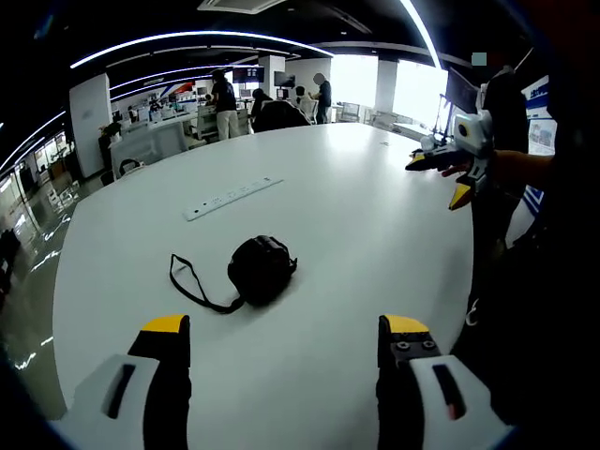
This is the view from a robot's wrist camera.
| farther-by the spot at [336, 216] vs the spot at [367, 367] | 252 mm |
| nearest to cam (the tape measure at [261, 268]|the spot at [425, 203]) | the tape measure at [261, 268] |
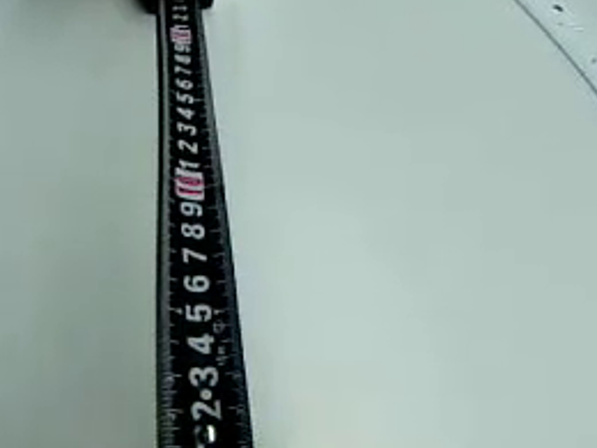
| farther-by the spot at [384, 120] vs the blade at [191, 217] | 52 mm |
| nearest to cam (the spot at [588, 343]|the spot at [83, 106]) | the spot at [588, 343] |
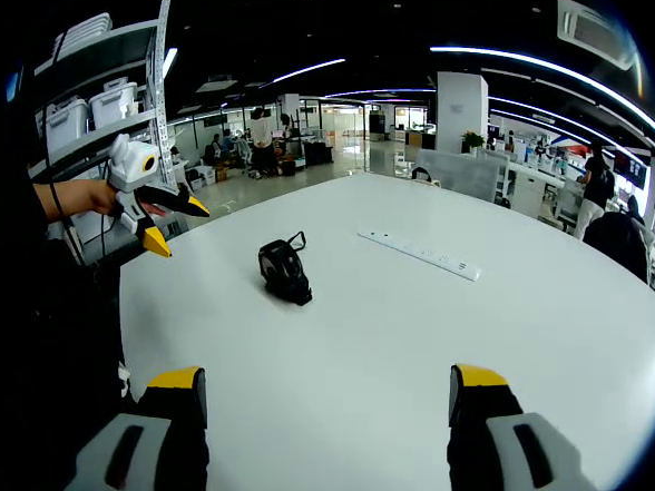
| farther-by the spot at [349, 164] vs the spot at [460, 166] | 4042 mm |
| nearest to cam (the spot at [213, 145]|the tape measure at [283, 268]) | the tape measure at [283, 268] |
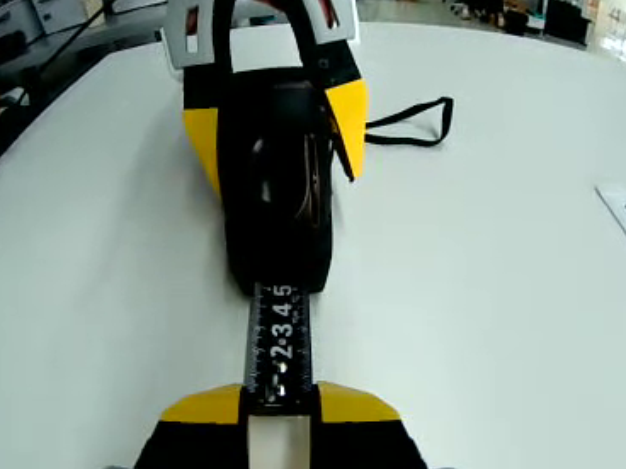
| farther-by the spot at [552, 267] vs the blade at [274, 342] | 42 mm |
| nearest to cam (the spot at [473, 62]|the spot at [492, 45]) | the spot at [473, 62] |
